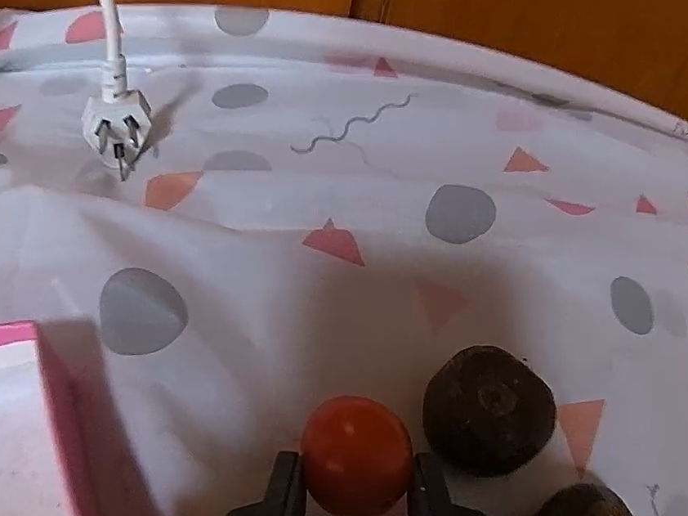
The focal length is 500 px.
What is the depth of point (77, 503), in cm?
9.8
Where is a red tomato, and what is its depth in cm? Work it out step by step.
Location: (357, 455)
Endpoints: (301, 459), (411, 459)
Size in pixels = 411 - 301 = 110 px
Physical size ≈ 2.5 cm
Depth = focal length · physical size / size in pixels = 500 · 2.5 / 110 = 11.4 cm
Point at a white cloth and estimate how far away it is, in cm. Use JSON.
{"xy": [276, 222], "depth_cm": 19.0}
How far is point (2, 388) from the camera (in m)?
0.121
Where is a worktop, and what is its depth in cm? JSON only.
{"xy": [521, 156], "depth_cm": 26.1}
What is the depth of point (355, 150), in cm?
23.0
